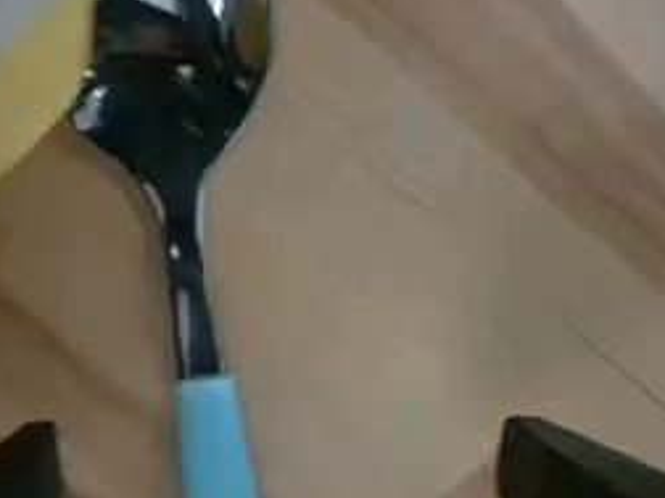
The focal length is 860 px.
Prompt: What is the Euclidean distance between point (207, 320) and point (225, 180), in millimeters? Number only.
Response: 18

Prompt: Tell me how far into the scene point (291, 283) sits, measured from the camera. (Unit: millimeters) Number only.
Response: 111

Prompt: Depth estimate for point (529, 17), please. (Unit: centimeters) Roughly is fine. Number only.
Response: 11

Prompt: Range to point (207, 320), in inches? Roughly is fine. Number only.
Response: 4

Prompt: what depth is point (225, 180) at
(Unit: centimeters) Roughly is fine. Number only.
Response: 11

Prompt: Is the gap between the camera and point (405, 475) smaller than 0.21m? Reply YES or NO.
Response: YES.

